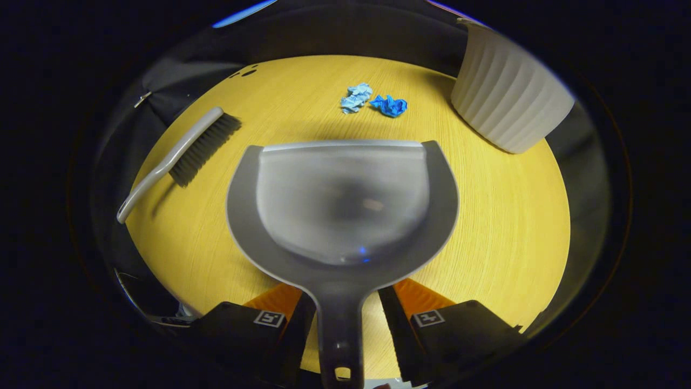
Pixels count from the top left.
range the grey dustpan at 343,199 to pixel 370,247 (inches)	2.3
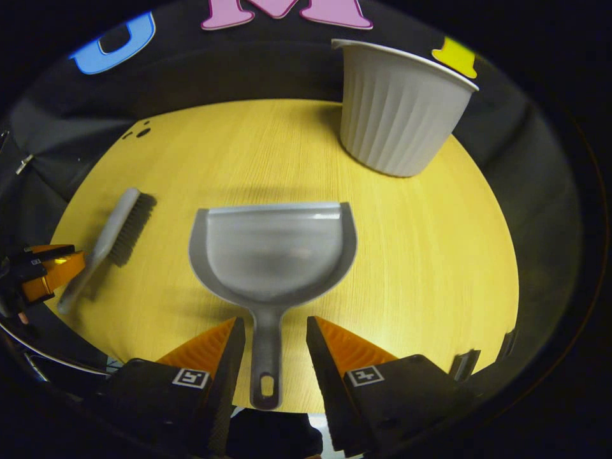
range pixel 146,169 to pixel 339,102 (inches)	17.1
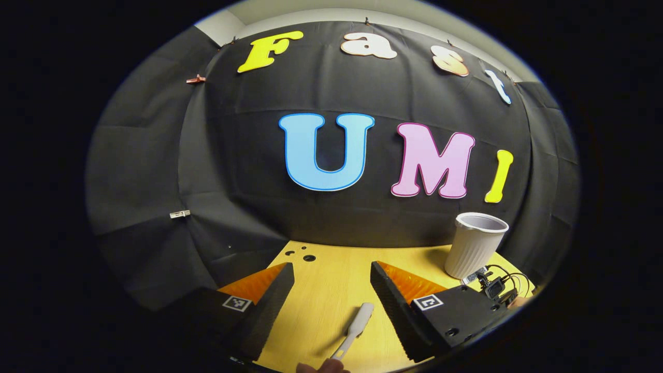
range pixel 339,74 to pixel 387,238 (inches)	30.3
